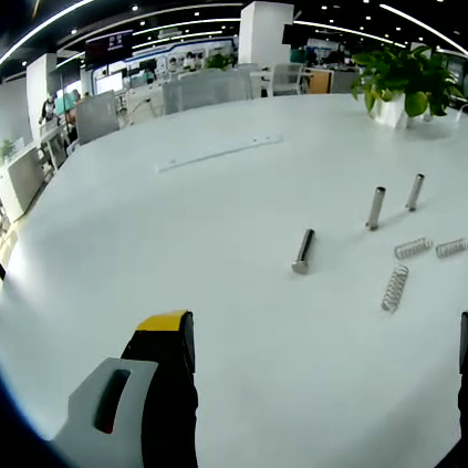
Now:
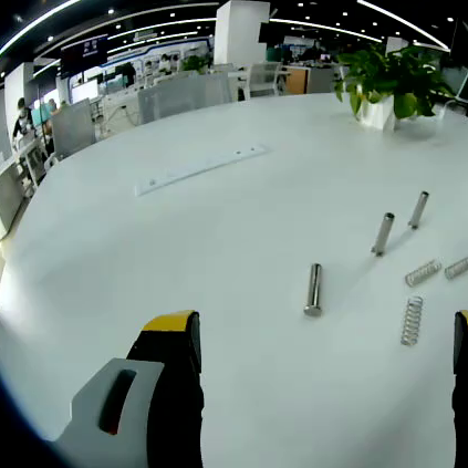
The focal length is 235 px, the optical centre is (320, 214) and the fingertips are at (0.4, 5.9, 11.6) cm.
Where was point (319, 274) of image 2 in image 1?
[312, 238]
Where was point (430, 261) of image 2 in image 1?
[422, 238]
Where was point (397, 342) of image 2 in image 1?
[378, 307]
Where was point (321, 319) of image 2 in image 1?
[307, 277]
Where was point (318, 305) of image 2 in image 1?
[305, 262]
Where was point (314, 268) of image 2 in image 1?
[308, 233]
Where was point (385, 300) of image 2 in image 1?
[372, 267]
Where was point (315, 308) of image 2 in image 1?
[303, 264]
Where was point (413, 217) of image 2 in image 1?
[410, 199]
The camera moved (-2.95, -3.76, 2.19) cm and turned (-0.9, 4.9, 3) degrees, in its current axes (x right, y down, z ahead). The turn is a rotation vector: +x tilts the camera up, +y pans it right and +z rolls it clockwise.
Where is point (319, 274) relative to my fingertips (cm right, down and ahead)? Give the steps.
In image 1: (312, 238)
Lens distortion: small
Without the rotation = (312, 238) rotated by (0.9, -4.9, -3) degrees = (293, 235)
Shift in y = 235 − 274 = -39 px
Pixels from centre = 235 − 214 = 21 px
Depth = (focal length × move down − pixels from centre × move ahead) ÷ shift = (235 × (-3.76) − 21 × 2.19) ÷ (-39) = (-883.6 − 45.99) ÷ (-39) = -929.59 ÷ (-39) = 23.8 cm
Right of the camera = (x − centre x) × depth ÷ focal length = (319 − 320) × 23.8 ÷ 235 = -0.1 cm
Down from the camera = (y − centre y) × depth ÷ focal length = (274 − 214) × 23.8 ÷ 235 = 6.1 cm
Offset = (right, down, depth) − fingertips = (-0.1, 6.1, 23.8) − (0.4, 5.9, 11.6) = (-0.5, 0.2, 12.2) cm
Would closing now pinch that exact spot? no
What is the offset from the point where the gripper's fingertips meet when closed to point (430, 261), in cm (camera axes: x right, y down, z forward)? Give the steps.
In image 1: (422, 238)
Lens distortion: too large to triangulate
Depth ≈ 25.8 cm
Right of the camera ≈ 13.3 cm
Down from the camera ≈ 5.7 cm
Offset = (right, down, depth) − fingertips = (13.3, 5.7, 25.8) − (0.4, 5.9, 11.6) = (12.9, -0.2, 14.2) cm
Would closing now pinch that exact spot? no
